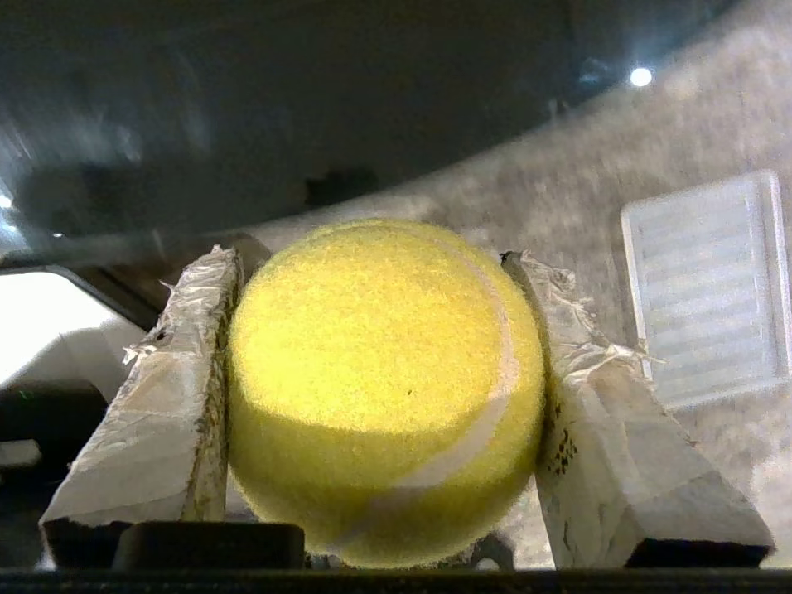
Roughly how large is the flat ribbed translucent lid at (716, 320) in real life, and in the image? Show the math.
Physical size ≈ 27.0 cm
Endpoints: (697, 186), (727, 397)
Size in pixels = √((727 − 697)² + (397 − 186)²) = 213 px
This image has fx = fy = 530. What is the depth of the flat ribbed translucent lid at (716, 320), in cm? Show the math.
Distance = focal length × physical size / size in pixels = 530 × 27.0 / 213 = 67.2 cm
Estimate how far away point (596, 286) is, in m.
0.657
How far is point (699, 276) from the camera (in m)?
0.650
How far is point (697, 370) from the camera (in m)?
0.666
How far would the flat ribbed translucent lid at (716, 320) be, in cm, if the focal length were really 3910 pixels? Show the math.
Distance = focal length × physical size / size in pixels = 3910 × 27.0 / 213 = 495.6 cm
